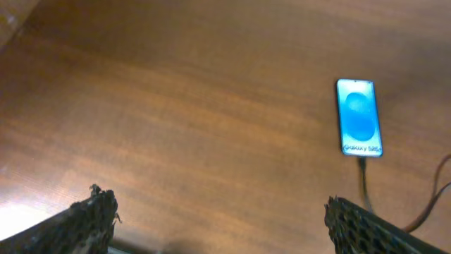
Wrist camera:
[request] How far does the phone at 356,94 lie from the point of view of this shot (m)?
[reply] 0.463 m
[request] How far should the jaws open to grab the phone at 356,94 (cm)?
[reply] 7.7 cm
